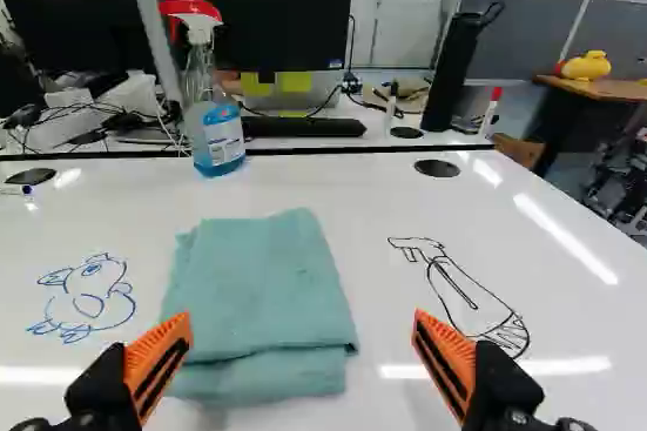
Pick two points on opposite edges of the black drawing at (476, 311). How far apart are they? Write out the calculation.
Physical size ~ 19.2 cm
Endpoints: (396, 238), (522, 353)
Apparent size = sqrt((522 - 396)**2 + (353 - 238)**2) = 171 px
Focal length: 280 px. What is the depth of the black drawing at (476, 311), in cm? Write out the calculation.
Distance from the camera = focal length * physical size / apparent size = 280 * 19.2 / 171 = 31.4 cm
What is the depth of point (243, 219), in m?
0.414
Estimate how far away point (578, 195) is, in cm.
204.2
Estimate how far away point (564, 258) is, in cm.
36.4
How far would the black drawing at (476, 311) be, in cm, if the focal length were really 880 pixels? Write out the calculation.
Distance from the camera = focal length * physical size / apparent size = 880 * 19.2 / 171 = 98.8 cm
